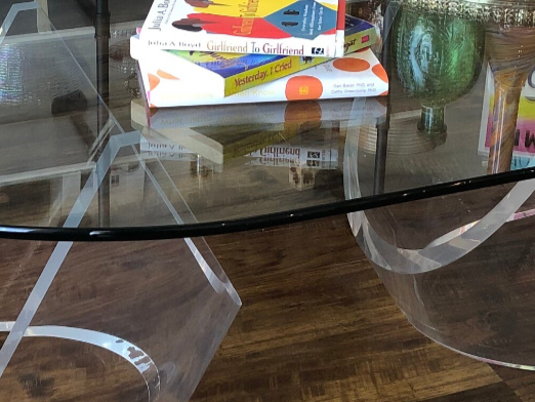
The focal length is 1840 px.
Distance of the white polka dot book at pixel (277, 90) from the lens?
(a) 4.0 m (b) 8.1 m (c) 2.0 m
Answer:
c
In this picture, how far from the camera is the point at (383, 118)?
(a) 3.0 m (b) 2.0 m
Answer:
b
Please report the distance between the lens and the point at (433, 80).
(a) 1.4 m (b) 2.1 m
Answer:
b
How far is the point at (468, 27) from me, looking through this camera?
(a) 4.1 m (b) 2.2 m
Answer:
b
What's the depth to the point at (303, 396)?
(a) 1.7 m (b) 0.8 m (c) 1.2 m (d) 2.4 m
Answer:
d
